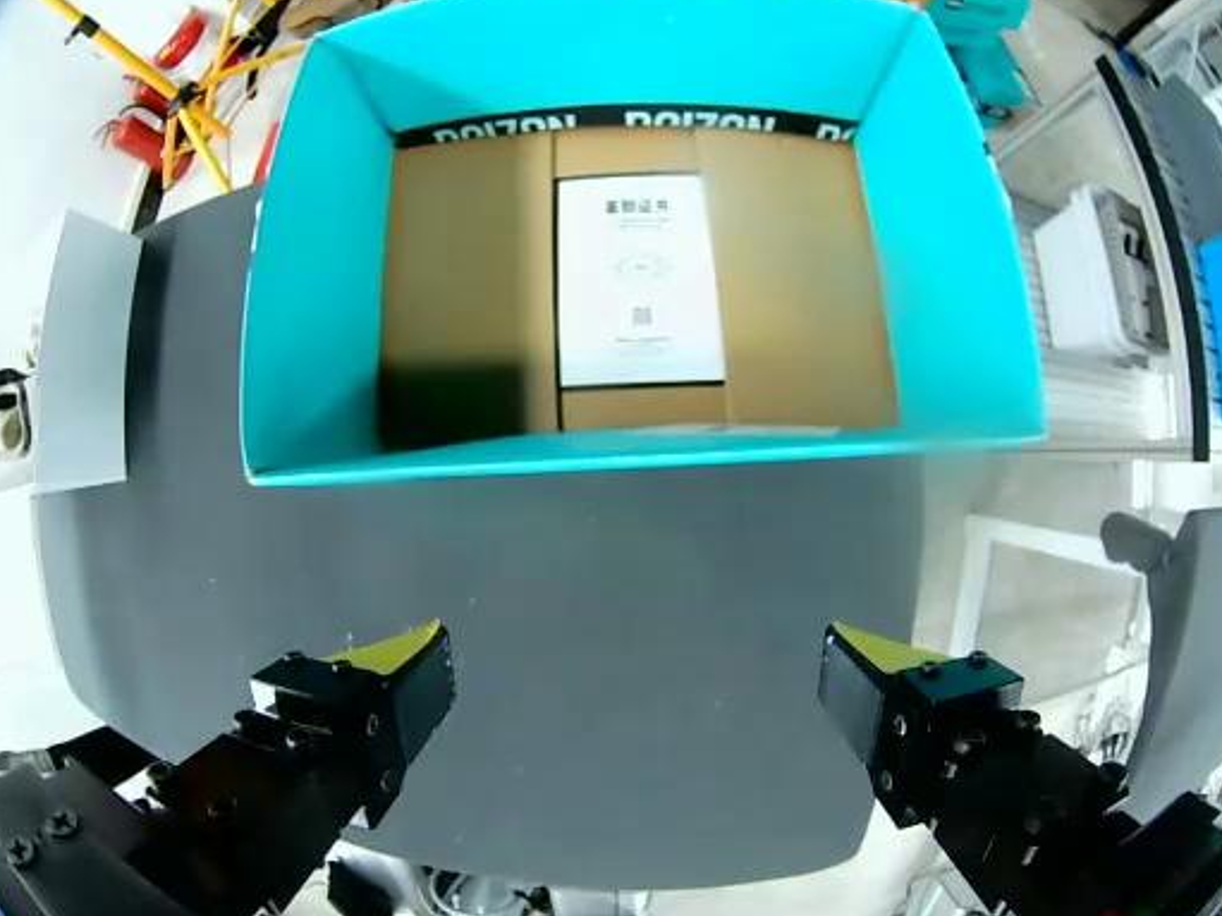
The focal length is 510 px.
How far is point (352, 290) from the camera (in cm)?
29.8
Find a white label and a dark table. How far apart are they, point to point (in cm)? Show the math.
White label: pixel (642, 285), depth ~ 34.6 cm
Dark table: pixel (591, 584), depth ~ 34.9 cm
Gap across the image ~ 21.5 cm
Depth gap = 34.9 - 34.6 = 0.3 cm
Distance = sqrt(gap across the image**2 + depth gap**2) = sqrt(21.5**2 + 0.3**2) = 21.5 cm
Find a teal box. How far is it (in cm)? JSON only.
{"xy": [307, 249], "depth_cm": 23.5}
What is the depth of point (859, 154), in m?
0.335
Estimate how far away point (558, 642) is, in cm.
34.9
